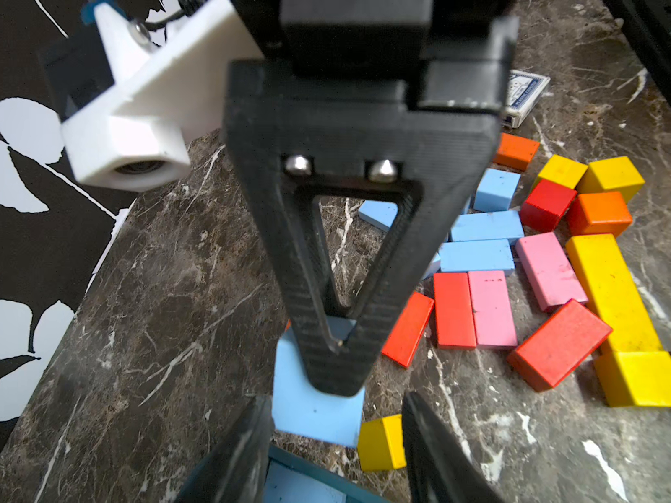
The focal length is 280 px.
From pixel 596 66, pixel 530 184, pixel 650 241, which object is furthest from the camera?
pixel 596 66

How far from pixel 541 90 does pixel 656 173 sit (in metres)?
0.138

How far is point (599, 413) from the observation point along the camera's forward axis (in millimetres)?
203

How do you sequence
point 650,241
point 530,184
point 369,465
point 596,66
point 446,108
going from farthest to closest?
point 596,66, point 530,184, point 650,241, point 369,465, point 446,108

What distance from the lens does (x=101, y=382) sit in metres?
0.322

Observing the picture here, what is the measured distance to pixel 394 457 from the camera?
0.653 ft

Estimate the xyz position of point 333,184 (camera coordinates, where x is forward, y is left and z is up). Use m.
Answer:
(0.075, 0.001, 0.017)

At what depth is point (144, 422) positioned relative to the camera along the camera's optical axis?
0.287 metres

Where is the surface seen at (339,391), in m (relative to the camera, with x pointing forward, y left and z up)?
(0.084, -0.001, -0.039)

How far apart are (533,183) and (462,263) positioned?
0.327 feet

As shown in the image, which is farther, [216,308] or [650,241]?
[216,308]

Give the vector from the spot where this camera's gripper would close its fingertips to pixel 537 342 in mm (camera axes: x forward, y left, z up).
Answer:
(109, -146, -13)

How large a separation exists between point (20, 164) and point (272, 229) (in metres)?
0.487

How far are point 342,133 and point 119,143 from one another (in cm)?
7.9

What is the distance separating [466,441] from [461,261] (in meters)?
0.134

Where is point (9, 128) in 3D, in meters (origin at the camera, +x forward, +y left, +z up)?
(0.342, 0.409, 0.144)

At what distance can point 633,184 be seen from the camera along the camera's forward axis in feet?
0.777

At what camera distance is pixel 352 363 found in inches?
3.22

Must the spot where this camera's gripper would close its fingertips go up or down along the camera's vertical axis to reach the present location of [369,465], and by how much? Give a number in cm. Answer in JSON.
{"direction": "down", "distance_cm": 10.2}

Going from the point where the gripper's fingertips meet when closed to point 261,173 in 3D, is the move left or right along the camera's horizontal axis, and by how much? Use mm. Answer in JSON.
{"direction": "left", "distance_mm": 17}

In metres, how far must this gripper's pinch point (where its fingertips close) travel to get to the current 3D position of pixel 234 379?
0.224

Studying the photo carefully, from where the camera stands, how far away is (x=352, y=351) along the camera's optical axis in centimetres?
8.1

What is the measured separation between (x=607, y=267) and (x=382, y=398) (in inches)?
8.10

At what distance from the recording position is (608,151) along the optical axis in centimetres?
28.7

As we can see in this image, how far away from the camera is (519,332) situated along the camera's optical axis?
0.779ft

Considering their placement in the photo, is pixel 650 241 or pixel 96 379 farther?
pixel 96 379

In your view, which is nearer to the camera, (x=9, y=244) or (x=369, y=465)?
(x=369, y=465)
